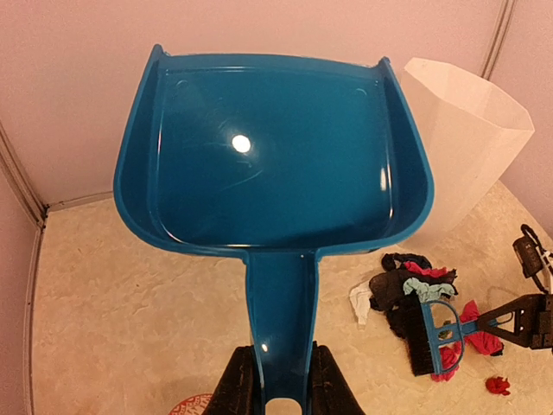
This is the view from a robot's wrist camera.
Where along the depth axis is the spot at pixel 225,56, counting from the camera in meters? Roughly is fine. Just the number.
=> 0.14
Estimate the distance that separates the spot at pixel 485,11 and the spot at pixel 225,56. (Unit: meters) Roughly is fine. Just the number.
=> 0.83
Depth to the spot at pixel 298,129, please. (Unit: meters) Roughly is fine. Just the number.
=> 0.13
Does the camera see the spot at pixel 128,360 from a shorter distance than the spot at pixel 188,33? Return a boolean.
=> true
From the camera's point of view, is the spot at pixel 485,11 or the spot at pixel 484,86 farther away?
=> spot at pixel 485,11
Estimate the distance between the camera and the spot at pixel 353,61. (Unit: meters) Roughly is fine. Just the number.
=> 0.57
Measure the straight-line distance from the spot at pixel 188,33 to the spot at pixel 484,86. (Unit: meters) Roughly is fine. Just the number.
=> 0.51
